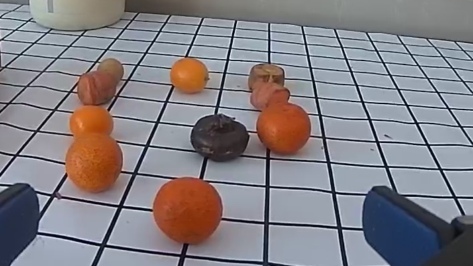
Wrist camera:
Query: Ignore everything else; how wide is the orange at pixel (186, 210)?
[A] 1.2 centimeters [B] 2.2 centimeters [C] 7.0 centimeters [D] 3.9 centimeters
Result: [D]
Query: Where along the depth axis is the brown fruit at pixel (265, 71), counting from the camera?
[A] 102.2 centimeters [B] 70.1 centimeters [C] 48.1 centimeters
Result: [C]
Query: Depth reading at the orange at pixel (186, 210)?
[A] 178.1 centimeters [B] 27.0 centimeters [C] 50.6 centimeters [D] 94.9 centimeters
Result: [B]
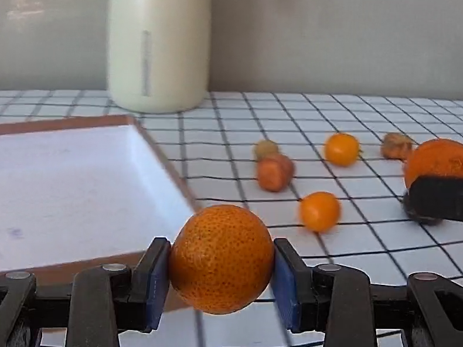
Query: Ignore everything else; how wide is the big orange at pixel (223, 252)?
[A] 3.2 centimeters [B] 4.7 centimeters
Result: [A]
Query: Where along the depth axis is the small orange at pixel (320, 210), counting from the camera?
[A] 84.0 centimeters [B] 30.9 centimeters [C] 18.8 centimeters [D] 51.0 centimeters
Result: [B]
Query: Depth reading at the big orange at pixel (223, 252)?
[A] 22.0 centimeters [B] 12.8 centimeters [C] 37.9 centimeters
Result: [B]
